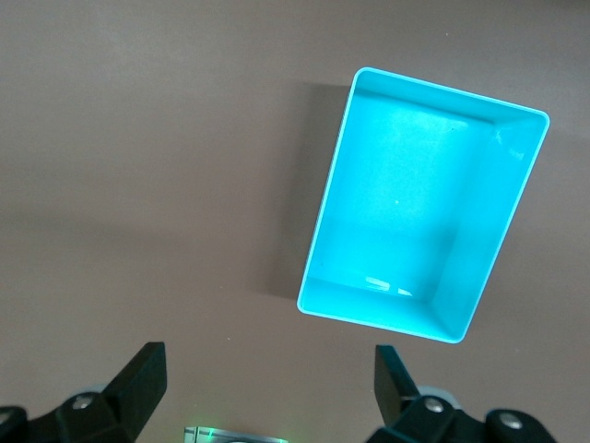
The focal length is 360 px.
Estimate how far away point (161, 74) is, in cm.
50.7
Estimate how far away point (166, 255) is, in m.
0.577
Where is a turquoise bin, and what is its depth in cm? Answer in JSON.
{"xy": [433, 161], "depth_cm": 53.5}
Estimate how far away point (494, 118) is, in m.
0.490
